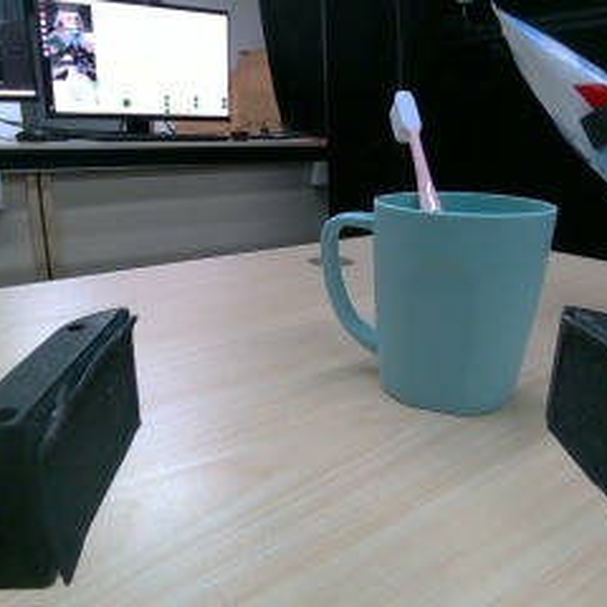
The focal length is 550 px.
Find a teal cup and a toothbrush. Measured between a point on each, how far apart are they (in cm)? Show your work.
Teal cup: at (461, 259), depth ≈ 24.0 cm
Toothbrush: at (405, 120), depth ≈ 32.4 cm
Gap in the image plane ≈ 8.9 cm
Depth gap = 32.4 - 24.0 = 8.4 cm
Distance = √(gap in the image plane² + depth gap²) = √(8.9² + 8.4²) = 12.2 cm
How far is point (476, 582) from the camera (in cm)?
17.2
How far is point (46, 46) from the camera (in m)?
1.56
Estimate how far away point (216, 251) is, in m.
1.69
